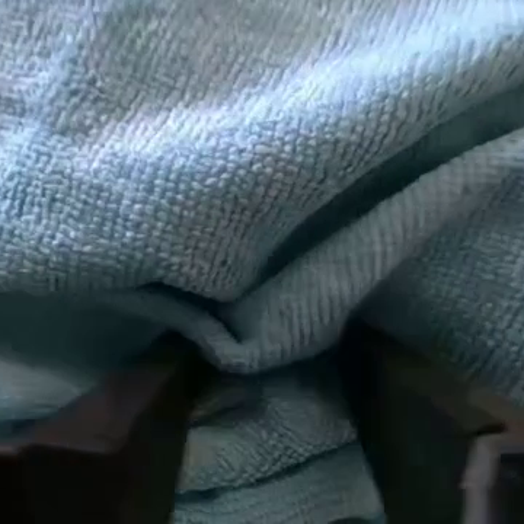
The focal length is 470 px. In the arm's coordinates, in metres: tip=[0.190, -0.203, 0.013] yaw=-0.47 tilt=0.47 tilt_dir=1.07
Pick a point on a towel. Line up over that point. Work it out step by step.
Towel: pixel (83, 173)
Spot straight below the gripper: (275, 343)
Offset right in the image: about -0.036 m
Offset up in the image: about 0.031 m
Image right, in the arm's axes = (cos(yaw), sin(yaw)) = (cos(-0.47), sin(-0.47)) = (0.892, -0.453)
Image up, in the arm's axes = (-sin(yaw), cos(yaw)) = (0.453, 0.892)
Move = offset right * image right + offset up * image up = -0.036 * (0.892, -0.453) + 0.031 * (0.453, 0.892) = (-0.018, 0.044) m
New position = tip + move = (0.190, -0.203) + (-0.018, 0.044) = (0.172, -0.159) m
Distance to move = sqrt((-0.018)^2 + 0.044^2) = 0.048 m
Already lined up (within 0.02 m)? 0.048 >= 0.02, so no
